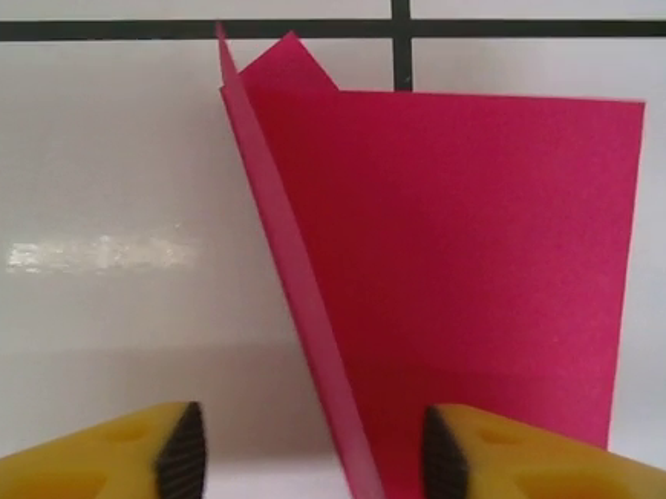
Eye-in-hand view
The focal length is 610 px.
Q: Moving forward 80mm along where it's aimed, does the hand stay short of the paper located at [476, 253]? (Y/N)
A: N
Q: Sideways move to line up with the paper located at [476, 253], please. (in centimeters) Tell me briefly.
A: Relative to the jaws, the side-to-side position of the paper located at [476, 253] is 3.2cm right.
